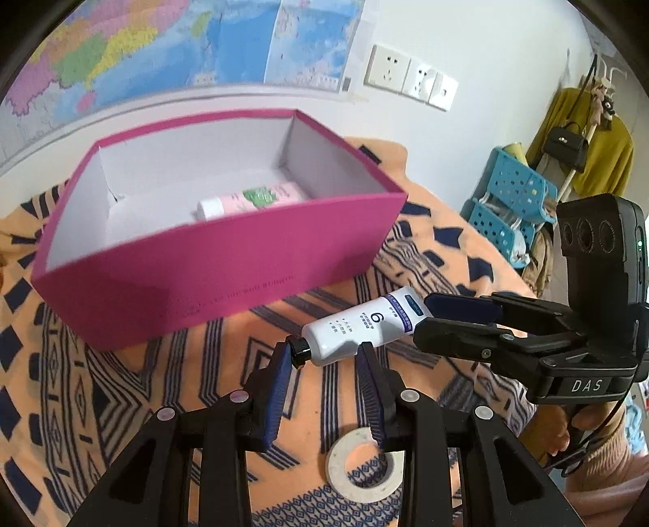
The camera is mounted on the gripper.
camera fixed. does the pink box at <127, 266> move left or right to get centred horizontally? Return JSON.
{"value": "right"}
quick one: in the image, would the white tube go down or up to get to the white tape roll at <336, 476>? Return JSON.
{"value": "down"}
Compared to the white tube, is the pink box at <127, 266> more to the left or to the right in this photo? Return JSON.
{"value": "left"}
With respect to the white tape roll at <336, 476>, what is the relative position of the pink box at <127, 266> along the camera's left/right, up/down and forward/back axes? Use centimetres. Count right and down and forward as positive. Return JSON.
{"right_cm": -12.0, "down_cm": -13.8, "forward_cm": -2.3}
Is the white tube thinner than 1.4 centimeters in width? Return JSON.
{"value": false}
